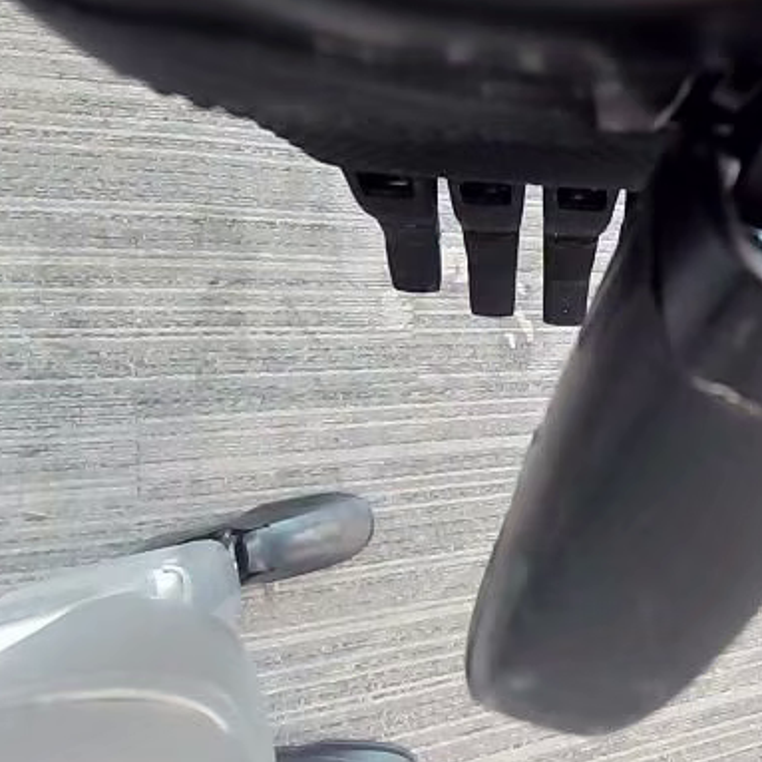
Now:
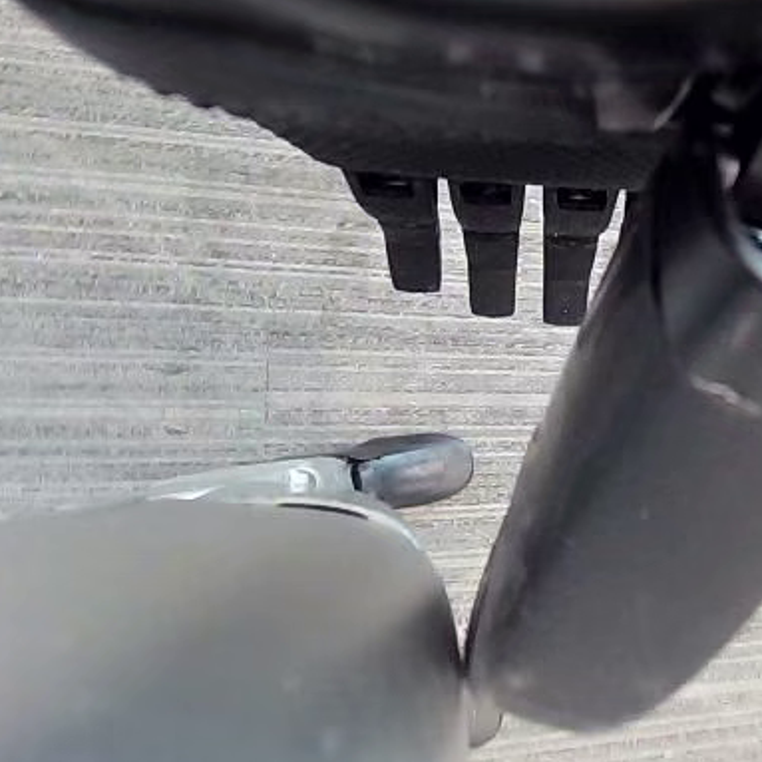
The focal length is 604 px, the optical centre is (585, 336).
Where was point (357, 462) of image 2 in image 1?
[242, 533]
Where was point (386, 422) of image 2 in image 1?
[275, 486]
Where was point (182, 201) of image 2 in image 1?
[32, 271]
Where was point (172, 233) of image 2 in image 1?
[22, 305]
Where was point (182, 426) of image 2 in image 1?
[42, 511]
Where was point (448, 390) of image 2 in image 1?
[342, 446]
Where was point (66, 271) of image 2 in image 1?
out of view
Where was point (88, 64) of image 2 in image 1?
out of view
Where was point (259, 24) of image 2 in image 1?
on the gripper
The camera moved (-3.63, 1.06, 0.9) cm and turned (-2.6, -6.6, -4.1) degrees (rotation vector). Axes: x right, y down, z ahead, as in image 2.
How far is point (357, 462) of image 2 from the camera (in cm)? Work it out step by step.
Match in image 1: (242, 533)
Lens distortion: small
With the camera's turn undone = (242, 533) rotated by (2.6, 6.6, 4.1) degrees = (321, 472)
Parallax in x = 321 - 357 = -36 px
Pixels from centre = 321 - 585 = -264 px
Depth = (focal length · move right - pixels from centre · move ahead) / parallax = (604 · (-3.63) - (-264) · 0.9) / (-36) = (-2192.52 - (-237.6)) / (-36) = -1954.92 / (-36) = 54.3 cm
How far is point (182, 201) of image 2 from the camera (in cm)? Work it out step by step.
Match in image 1: (32, 271)
Lens distortion: small
With the camera's turn undone = (32, 271) rotated by (2.6, 6.6, 4.1) degrees = (151, 216)
Parallax in x = 151 - 182 = -31 px
Pixels from centre = 151 - 585 = -434 px
Depth = (focal length · move right - pixels from centre · move ahead) / parallax = (604 · (-3.63) - (-434) · 0.9) / (-31) = (-2192.52 - (-390.6)) / (-31) = -1801.92 / (-31) = 58.1 cm
